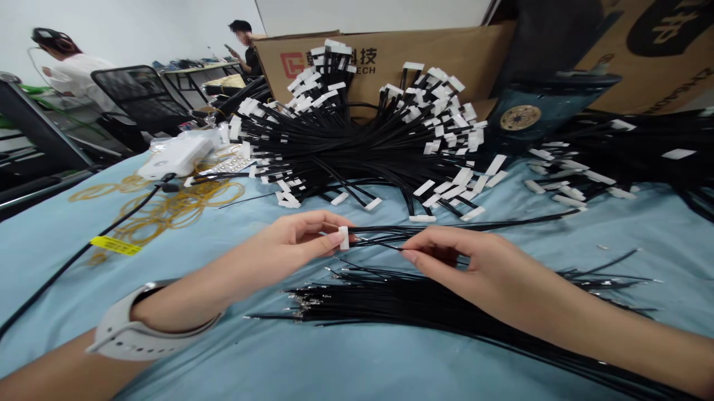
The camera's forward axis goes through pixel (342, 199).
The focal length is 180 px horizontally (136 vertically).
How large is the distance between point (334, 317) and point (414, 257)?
9.3 cm

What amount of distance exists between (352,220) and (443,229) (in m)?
0.106

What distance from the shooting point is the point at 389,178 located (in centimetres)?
24.0

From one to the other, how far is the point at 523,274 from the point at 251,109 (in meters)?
0.351

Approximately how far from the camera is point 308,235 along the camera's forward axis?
0.185 meters

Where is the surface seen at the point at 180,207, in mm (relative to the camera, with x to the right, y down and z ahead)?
(-238, 15, 257)

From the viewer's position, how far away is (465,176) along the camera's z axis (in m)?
0.212

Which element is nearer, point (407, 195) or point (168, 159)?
point (407, 195)

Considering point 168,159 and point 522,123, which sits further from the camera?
point 168,159

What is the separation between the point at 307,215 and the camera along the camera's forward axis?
15.9 centimetres

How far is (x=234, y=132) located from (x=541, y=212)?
0.403 meters

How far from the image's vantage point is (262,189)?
27.1 centimetres

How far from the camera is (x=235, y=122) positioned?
0.215 meters

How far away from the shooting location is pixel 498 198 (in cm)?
23.8

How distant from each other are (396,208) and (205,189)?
296 mm

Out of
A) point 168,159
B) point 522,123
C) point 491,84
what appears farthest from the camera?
point 168,159

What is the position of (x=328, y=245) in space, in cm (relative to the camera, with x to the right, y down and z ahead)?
(-1.3, 5.4, 15.5)

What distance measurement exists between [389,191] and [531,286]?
186 millimetres

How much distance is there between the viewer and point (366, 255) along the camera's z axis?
0.186 meters

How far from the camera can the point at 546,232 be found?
0.198 meters

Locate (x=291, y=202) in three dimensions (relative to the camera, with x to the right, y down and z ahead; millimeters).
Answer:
(-71, 7, 242)

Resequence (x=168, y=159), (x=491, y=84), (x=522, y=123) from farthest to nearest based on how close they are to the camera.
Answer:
(x=168, y=159) > (x=491, y=84) > (x=522, y=123)
